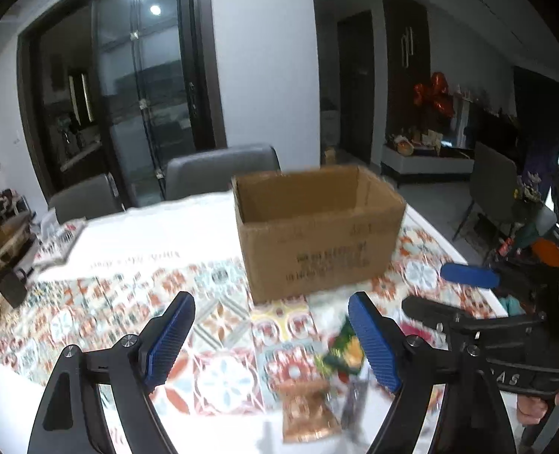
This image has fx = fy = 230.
Operator: how about point (457,195), is it farther than 500 cm from the camera
1: No
2: Yes
Robot: 1: No
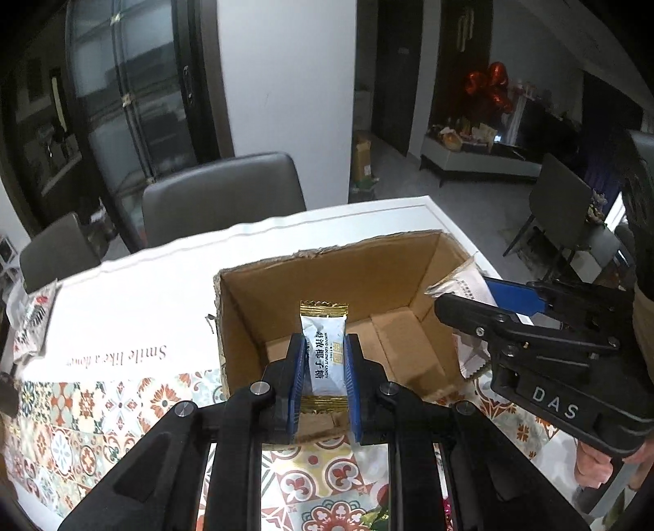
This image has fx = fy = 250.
Operator: how about point (317,161), is it farther than 220 cm from the camera
1: Yes
2: No
Robot: 2: No
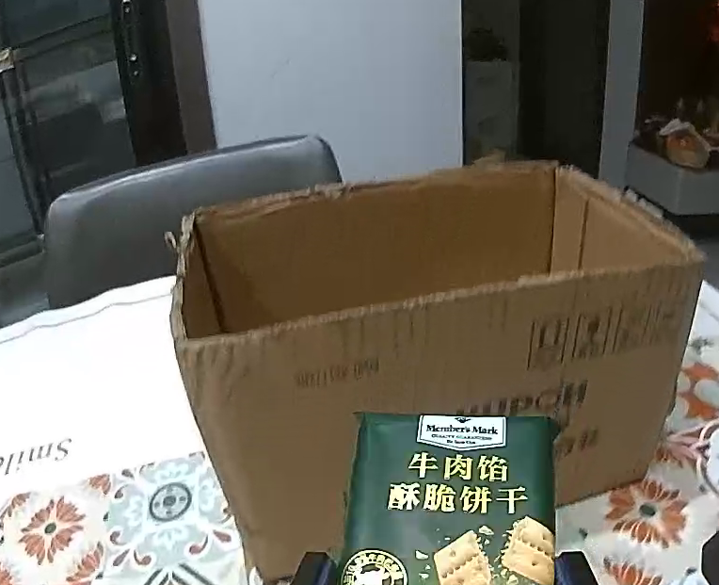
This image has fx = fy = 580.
Operator: how about point (248,285), is it farther than 70 cm from the camera
1: No
2: Yes
Robot: 1: No
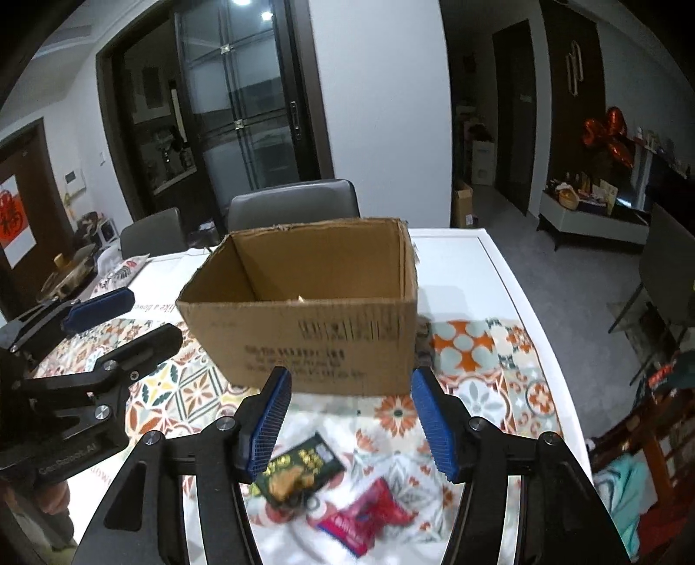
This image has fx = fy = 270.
Operator: how about point (301,404), is it farther than 40 cm from the camera
1: Yes
2: No
Robot: 2: No
